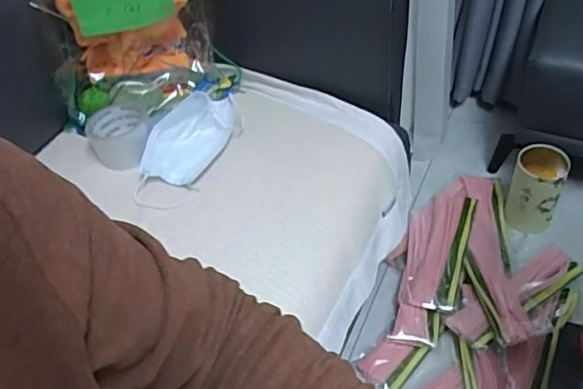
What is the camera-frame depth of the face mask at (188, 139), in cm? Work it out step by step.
Opposite edges: (228, 96), (157, 178)
Physical span parallel to the image plane ≈ 16.6 cm
Apparent span = √((228 − 157)² + (178 − 96)²) = 108 px
Focal length ≈ 550 px
Distance from the camera = focal length × physical span / apparent span = 550 × 16.6 / 108 = 84.5 cm
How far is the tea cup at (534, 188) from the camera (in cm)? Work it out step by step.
Opposite edges: (549, 144), (520, 232)
Physical span parallel to the image plane ≈ 19.9 cm
Apparent span = √((549 − 520)² + (232 − 144)²) = 93 px
Distance from the camera = focal length × physical span / apparent span = 550 × 19.9 / 93 = 117.7 cm
